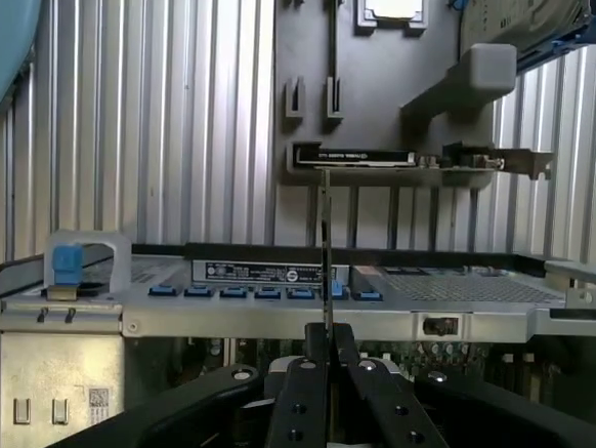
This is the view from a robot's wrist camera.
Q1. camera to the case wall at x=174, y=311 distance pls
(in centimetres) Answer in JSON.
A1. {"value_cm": 21.3}

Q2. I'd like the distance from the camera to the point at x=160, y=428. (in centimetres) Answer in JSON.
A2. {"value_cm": 8.2}

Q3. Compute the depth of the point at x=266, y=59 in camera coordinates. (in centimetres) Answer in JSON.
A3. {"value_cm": 37.5}

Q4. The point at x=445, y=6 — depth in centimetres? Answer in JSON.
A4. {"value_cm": 37.6}

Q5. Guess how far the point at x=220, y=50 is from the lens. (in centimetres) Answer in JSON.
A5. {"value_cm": 37.2}

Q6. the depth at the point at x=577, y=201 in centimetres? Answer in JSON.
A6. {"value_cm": 40.7}

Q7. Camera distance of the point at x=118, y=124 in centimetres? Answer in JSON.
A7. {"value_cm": 36.9}

